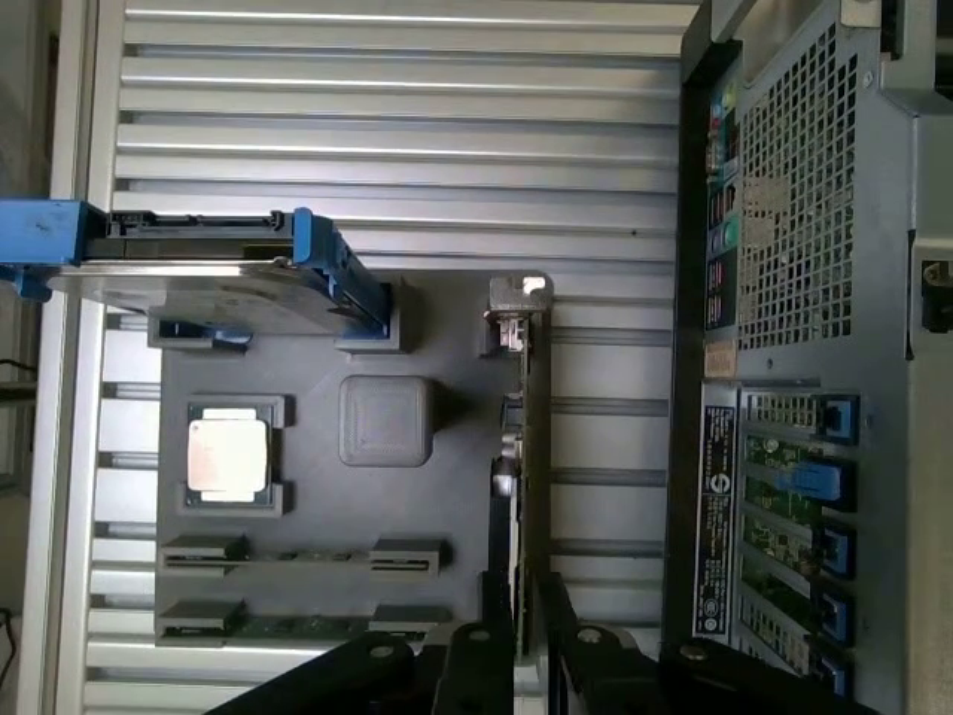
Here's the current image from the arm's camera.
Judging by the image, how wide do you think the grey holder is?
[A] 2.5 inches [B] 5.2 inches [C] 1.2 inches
[C]
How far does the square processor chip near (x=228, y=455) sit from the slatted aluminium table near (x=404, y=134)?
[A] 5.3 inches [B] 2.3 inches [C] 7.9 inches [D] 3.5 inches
[C]
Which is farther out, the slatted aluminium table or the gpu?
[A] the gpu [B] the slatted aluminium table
[B]
